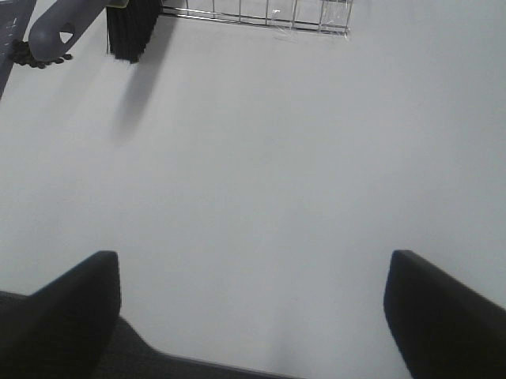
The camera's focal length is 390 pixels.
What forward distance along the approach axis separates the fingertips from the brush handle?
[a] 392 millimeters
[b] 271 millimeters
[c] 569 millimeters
[b] 271 millimeters
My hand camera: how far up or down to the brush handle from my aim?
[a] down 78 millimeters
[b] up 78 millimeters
[b] up 78 millimeters
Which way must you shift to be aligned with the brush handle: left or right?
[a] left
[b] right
[a] left
